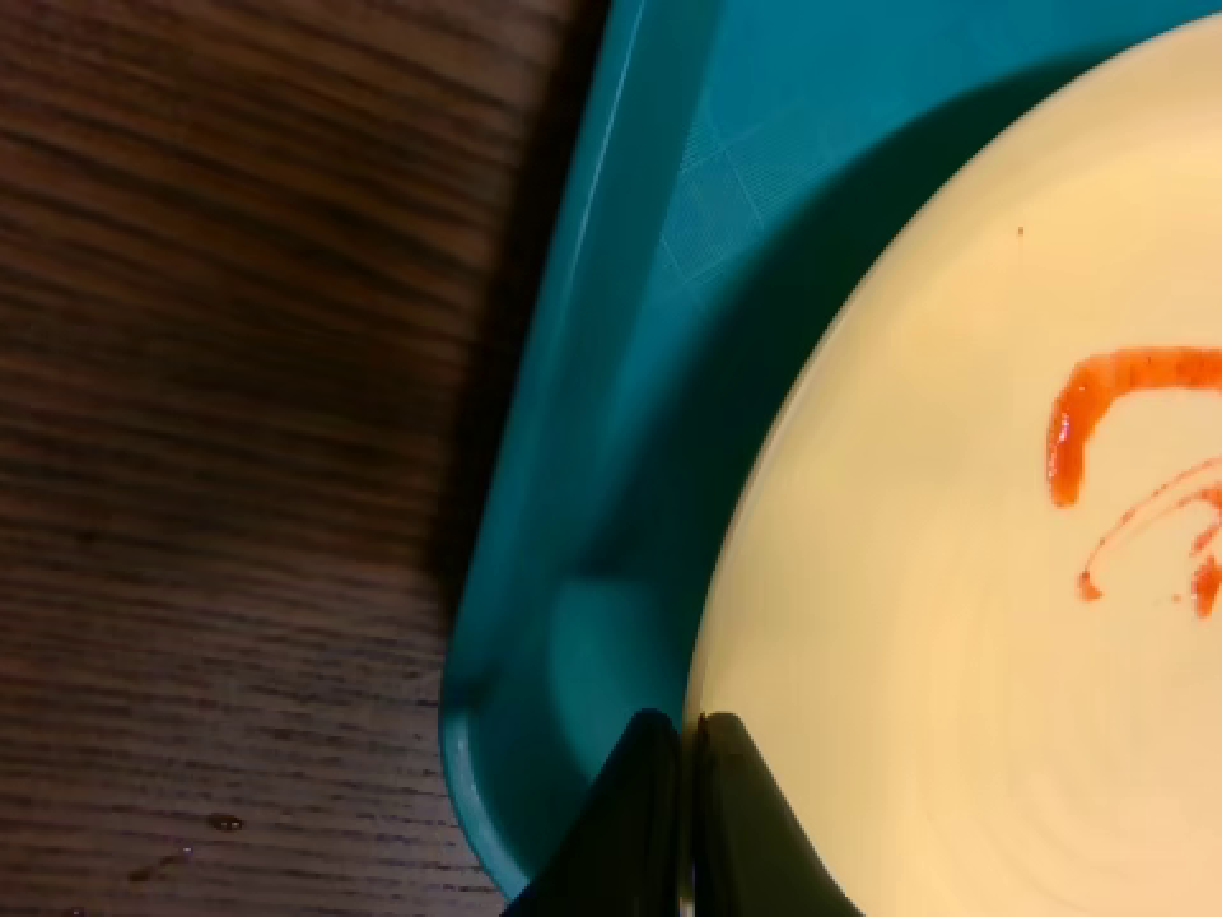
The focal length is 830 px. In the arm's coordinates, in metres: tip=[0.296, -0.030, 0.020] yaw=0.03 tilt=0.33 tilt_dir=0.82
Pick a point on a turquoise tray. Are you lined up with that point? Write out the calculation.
Turquoise tray: at (787, 113)
Going straight down, the gripper lands at: (634, 652)
Offset right in the image ≈ 0.020 m
Offset up in the image ≈ 0.074 m
Image right, in the arm's axes = (cos(yaw), sin(yaw)) = (cos(0.03), sin(0.03)) = (1.000, 0.030)
Image up, in the arm's axes = (-sin(yaw), cos(yaw)) = (-0.030, 1.000)
Move = offset right × image right + offset up × image up = 0.020 × (1.000, 0.030) + 0.074 × (-0.030, 1.000) = (0.018, 0.075) m
New position = tip + move = (0.296, -0.030) + (0.018, 0.075) = (0.314, 0.045) m
Distance to move = √(0.018² + 0.075²) = 0.077 m
Lined up (within 0.02 m)? 0.077 ≥ 0.02, so no
